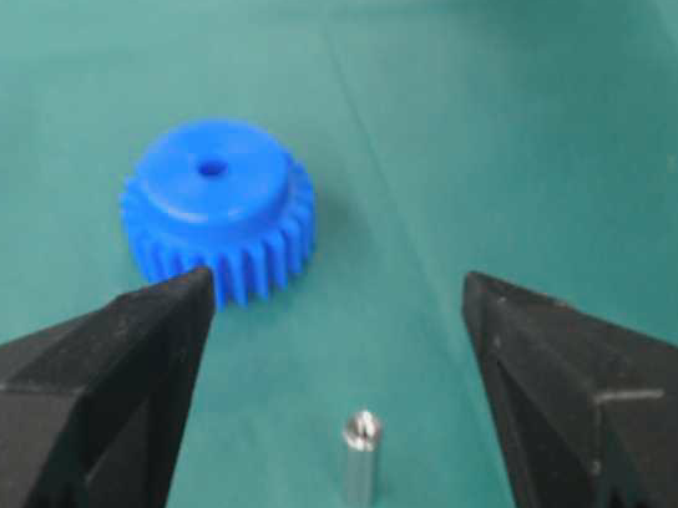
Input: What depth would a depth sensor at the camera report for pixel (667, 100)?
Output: Depth: 42.4cm.
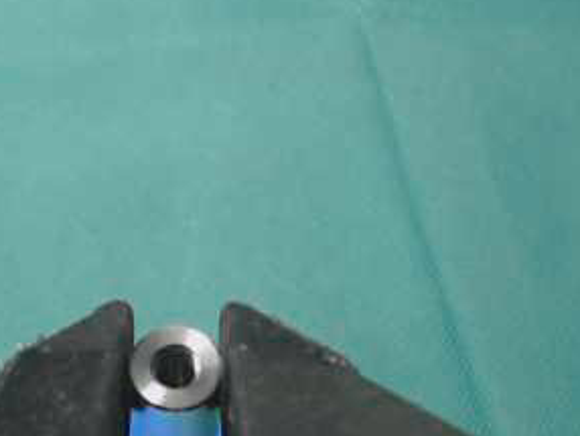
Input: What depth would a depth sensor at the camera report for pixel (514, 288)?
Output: Depth: 30.5cm.
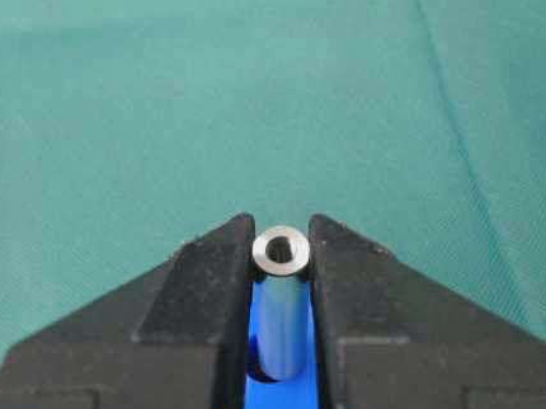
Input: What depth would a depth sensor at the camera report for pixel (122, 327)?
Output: Depth: 9.9cm.
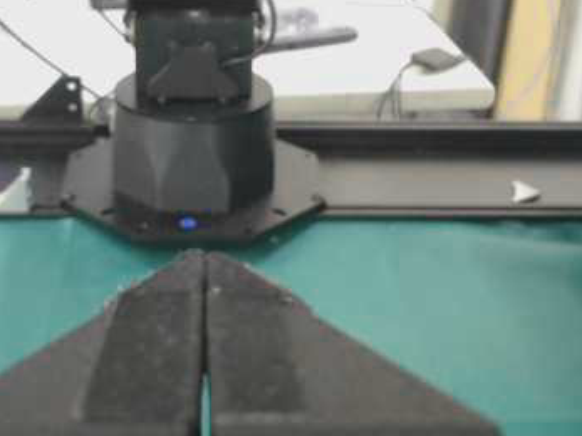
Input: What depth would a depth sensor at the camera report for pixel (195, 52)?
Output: Depth: 71.4cm.
